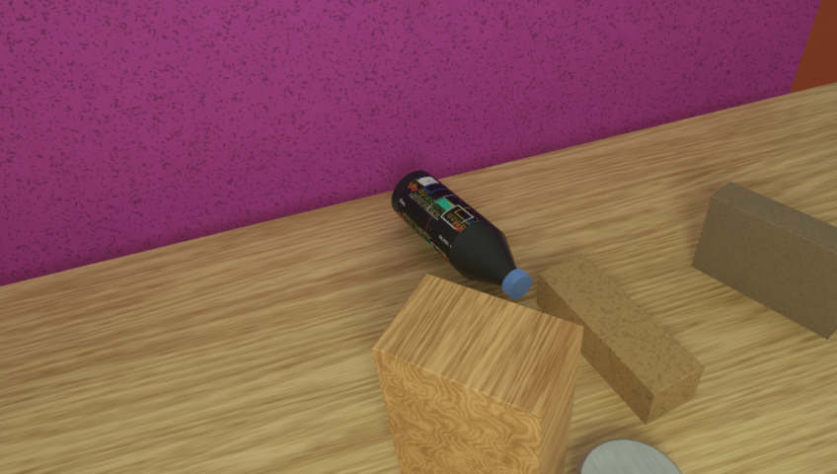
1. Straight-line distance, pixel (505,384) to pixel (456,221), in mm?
322 mm
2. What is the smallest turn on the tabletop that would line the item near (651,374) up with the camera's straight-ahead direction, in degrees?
22°
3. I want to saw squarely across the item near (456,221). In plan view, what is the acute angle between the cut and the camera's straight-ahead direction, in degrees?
57°
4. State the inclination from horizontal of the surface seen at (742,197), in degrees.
0°
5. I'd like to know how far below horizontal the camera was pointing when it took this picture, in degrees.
41°
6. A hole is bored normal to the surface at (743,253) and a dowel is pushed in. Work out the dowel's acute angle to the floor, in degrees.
0°
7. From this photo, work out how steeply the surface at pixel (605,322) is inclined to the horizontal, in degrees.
0°
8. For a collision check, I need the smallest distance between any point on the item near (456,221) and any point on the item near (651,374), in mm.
6 mm
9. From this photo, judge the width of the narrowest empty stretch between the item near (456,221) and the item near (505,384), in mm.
136 mm
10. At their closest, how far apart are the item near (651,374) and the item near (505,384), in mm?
84 mm
